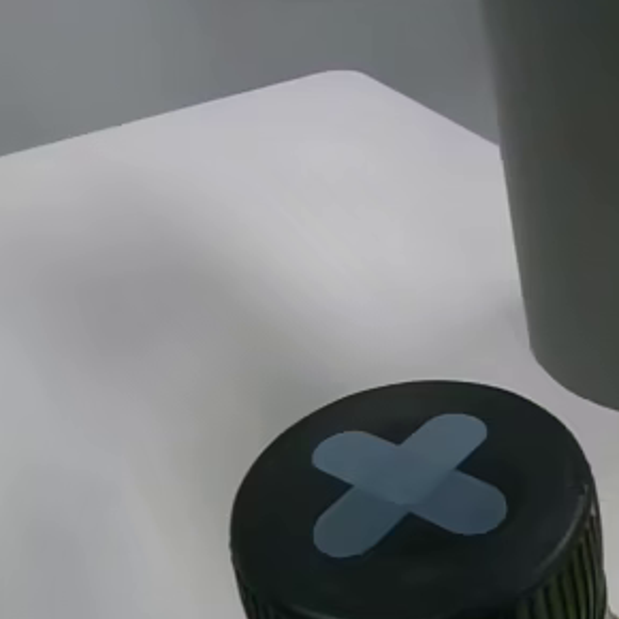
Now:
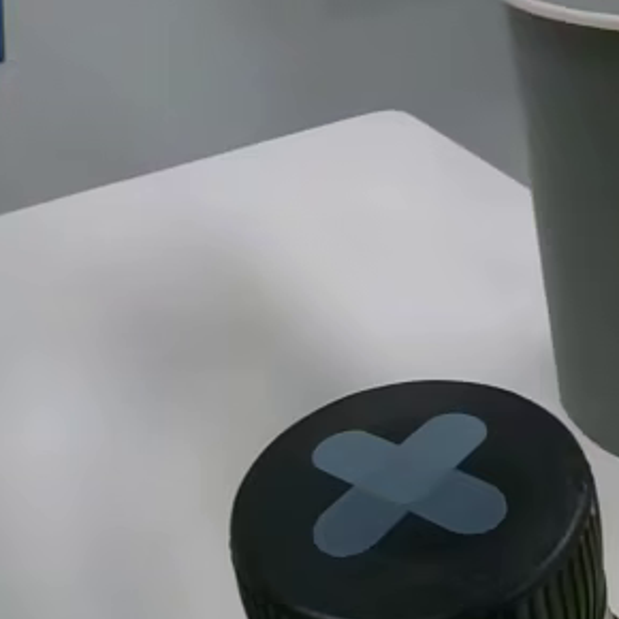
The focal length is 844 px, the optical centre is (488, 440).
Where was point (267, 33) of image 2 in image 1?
[214, 7]
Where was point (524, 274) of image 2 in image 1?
[486, 223]
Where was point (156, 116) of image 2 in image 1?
[98, 94]
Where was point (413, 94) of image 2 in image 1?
[367, 74]
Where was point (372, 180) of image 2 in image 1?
[322, 135]
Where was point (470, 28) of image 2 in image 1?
[425, 5]
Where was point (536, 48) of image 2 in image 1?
out of view
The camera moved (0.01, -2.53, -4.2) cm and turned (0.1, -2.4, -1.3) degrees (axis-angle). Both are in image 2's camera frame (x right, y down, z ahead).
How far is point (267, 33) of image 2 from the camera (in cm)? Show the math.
Match in image 1: (214, 7)
Lens distortion: too large to triangulate
Depth by eye ≈ 159.8 cm
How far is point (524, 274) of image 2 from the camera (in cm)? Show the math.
Match in image 1: (486, 223)
Lens distortion: small
Corrected for the turn = (486, 223) rotated by (-0.1, 2.4, 1.3) degrees = (526, 225)
Parallax in y = 225 − 274 = -49 px
Pixels from centre = 225 − 440 = -215 px
Depth = (focal length × move down − pixels from centre × move ahead) / parallax = (844 × (-2.53) − (-215) × (-4.2)) / (-49) = (-2135.32 − 903) / (-49) = -3038.32 / (-49) = 62.0 cm
